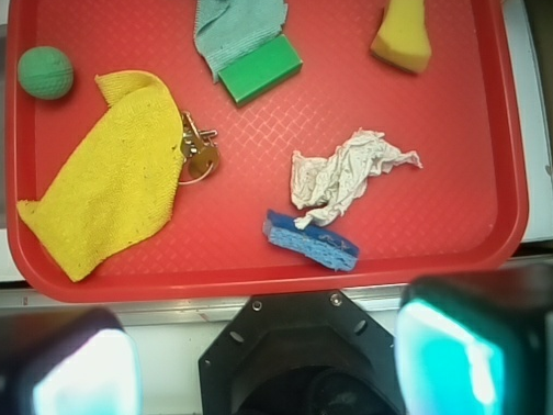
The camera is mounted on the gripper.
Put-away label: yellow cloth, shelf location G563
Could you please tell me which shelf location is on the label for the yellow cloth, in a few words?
Shelf location G563
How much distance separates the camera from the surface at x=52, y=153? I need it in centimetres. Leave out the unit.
30.1
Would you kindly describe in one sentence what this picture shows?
A red tray holds cloths, a green ball, a green block, keys, a crumpled white piece of material, and blue and yellow items, with part of a dark gripper at the bottom.
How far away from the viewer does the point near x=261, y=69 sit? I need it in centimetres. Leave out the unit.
29.7
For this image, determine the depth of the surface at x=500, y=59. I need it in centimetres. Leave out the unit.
29.5
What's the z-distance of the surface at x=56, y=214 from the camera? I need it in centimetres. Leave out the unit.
28.5
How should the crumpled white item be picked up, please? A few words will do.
Pinch it gently from above.
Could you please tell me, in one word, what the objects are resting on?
Tray
